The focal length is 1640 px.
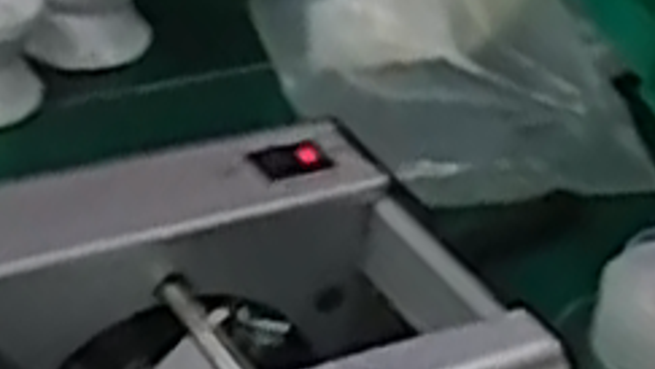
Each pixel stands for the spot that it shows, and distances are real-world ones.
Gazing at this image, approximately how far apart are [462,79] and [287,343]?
1.053ft

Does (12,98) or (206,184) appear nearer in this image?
(206,184)

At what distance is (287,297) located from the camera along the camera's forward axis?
437 millimetres

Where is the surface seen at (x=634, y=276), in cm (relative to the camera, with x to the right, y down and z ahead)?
(7.8, 2.3, 41.2)

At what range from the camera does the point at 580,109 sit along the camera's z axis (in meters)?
0.717

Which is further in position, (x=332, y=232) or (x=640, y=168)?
(x=640, y=168)

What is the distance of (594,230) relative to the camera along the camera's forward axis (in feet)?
2.186

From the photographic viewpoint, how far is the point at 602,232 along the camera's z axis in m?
0.668

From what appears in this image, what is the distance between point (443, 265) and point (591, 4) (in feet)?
1.379

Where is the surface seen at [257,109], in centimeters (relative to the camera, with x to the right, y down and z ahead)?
(-3.1, -3.4, 73.8)

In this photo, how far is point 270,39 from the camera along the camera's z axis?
2.513 feet

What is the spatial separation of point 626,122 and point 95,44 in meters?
0.247

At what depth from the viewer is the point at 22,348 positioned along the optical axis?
15.60 inches

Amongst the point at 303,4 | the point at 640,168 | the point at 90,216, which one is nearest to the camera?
the point at 90,216

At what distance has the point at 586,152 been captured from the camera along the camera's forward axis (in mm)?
705

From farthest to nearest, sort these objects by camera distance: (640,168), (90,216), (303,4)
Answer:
(303,4), (640,168), (90,216)

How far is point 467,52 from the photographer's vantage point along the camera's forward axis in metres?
0.753

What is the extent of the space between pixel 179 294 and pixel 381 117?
1.035 ft

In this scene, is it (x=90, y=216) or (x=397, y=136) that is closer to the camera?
(x=90, y=216)

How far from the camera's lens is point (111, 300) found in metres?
0.403

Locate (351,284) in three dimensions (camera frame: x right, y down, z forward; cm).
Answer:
(0.6, 2.6, 43.4)

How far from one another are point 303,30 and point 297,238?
342mm
